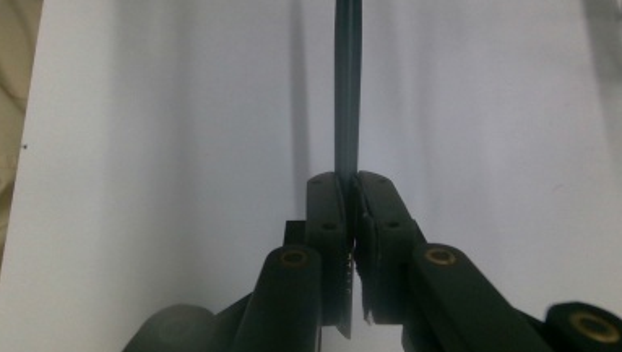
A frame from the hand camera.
How far does the camera sit from the spot at (135,23)?
Options: 84.7 centimeters | 39.5 centimeters | 18.5 centimeters
-> 18.5 centimeters
Quick one: depth of the spot at (405,307)?
Options: 4.8 centimeters | 7.4 centimeters | 11.5 centimeters
-> 7.4 centimeters
The spot at (250,36) is less than 30 centimeters from camera, true?
Options: No | Yes
-> Yes
how far apart the spot at (262,60) and the spot at (591,122)
Options: 16.5 centimeters | 8.6 centimeters
-> 16.5 centimeters
Which sits in front relative to the camera, the spot at (203,333) or the spot at (570,130)?
Options: the spot at (570,130) | the spot at (203,333)
-> the spot at (203,333)
Please tell me the depth of the spot at (262,60) as seen from the camera.
Options: 17.9 centimeters | 35.0 centimeters
-> 17.9 centimeters
Depth reading at the spot at (591,122)?
Options: 8.7 centimeters | 33.1 centimeters | 17.0 centimeters | 4.5 centimeters
-> 17.0 centimeters
